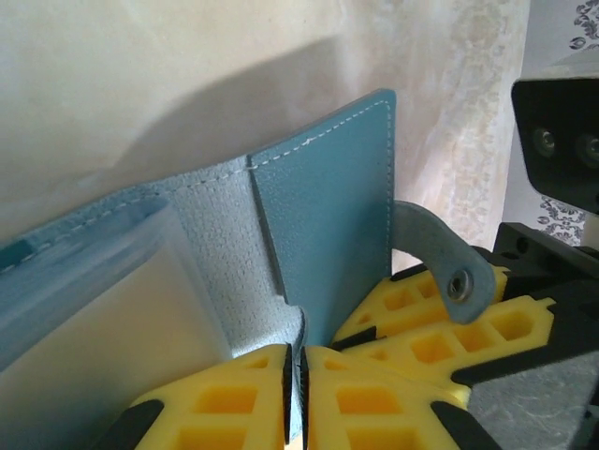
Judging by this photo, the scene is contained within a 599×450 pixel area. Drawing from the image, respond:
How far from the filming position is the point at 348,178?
0.115m

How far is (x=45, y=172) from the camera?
6.1cm

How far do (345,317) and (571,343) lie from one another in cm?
6.4

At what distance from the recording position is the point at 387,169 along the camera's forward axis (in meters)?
0.128

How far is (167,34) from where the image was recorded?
0.074 metres

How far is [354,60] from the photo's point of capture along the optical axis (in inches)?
5.15

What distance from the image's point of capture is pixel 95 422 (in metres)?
0.068

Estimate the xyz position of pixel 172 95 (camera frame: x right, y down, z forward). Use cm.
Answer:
(-2.5, -2.8, 7.7)

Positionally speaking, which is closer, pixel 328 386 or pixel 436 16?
pixel 328 386

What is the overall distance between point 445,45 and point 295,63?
13.7 centimetres

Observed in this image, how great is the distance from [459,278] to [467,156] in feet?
0.675

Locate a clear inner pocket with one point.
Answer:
(112, 319)

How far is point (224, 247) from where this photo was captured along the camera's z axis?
9.0 centimetres

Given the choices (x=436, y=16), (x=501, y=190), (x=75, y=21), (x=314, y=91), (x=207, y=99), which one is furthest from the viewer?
(x=501, y=190)

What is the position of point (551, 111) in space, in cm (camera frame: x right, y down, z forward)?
(8.0, -3.6, 11.3)

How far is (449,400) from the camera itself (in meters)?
0.063

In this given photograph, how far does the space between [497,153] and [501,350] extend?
0.347 m

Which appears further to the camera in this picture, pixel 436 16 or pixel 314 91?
pixel 436 16
